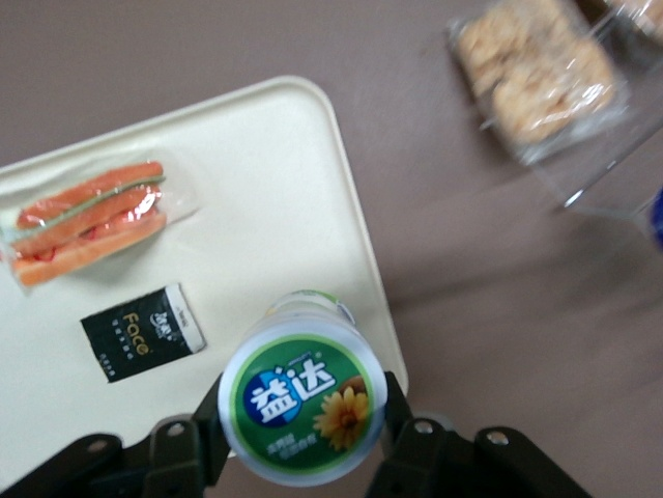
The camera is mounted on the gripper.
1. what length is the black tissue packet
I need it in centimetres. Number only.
7.5
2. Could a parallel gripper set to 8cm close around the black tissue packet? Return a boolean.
true
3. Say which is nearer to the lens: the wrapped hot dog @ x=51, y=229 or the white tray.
wrapped hot dog
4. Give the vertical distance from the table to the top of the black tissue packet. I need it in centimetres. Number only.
2.9
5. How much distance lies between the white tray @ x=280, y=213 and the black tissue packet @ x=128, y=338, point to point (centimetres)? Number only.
14.4
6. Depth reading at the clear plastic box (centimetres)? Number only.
28.2
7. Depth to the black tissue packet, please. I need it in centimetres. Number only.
29.1
